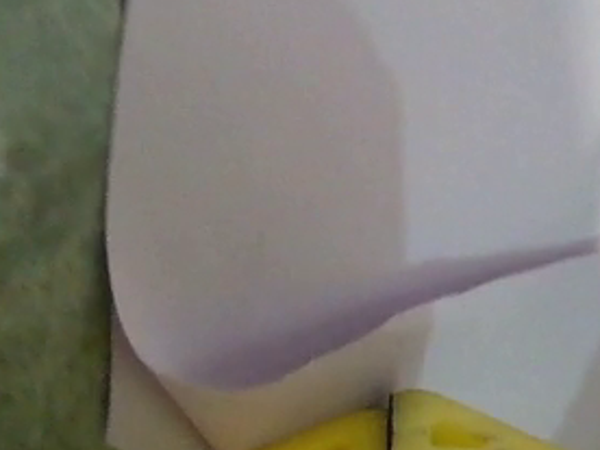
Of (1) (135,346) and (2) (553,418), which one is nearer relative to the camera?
(1) (135,346)

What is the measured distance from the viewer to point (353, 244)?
0.279ft

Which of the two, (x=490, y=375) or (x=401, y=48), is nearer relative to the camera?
(x=401, y=48)

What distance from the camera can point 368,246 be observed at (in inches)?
3.43

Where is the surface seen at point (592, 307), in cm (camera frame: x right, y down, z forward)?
(4.6, 1.3, 13.3)

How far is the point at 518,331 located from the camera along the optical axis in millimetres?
117

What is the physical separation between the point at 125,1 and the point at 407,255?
0.045 m

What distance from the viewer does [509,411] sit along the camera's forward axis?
12.3 centimetres

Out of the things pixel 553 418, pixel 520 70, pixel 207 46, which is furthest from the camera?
pixel 553 418

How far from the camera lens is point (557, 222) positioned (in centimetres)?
11.7

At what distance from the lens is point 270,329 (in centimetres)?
8.1

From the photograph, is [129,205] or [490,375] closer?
[129,205]

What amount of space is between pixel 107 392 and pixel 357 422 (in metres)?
0.027

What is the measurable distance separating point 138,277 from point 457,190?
0.137ft

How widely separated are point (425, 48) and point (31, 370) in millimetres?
46

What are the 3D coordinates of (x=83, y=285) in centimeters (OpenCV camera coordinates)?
(-1.6, 0.4, 6.6)

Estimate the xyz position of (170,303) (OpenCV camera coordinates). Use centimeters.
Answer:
(-1.0, 0.6, 7.2)

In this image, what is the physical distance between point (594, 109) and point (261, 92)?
6.1 centimetres

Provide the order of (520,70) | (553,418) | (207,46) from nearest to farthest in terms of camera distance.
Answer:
(207,46) < (520,70) < (553,418)

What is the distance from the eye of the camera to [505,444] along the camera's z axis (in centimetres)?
7.9

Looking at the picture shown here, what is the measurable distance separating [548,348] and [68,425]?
0.259 feet

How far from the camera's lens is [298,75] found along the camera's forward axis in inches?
2.87

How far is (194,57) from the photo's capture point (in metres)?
0.065
